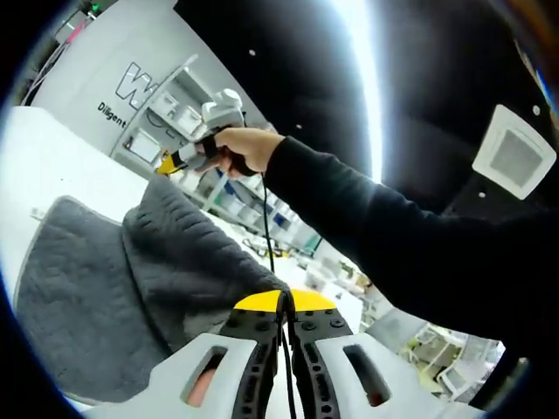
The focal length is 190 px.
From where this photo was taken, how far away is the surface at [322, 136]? 3.18 meters
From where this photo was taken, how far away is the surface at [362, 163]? 3.26 meters
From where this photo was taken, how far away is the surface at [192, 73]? 1.45 meters
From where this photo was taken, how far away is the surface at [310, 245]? 2.10 meters
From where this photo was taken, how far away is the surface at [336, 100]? 2.25 meters
